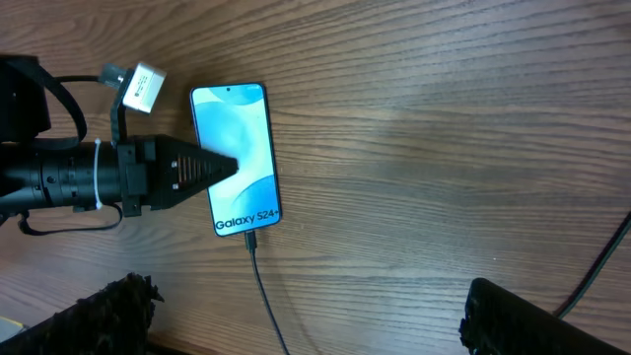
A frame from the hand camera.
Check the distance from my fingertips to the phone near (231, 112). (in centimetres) The gap is 27.2 centimetres.
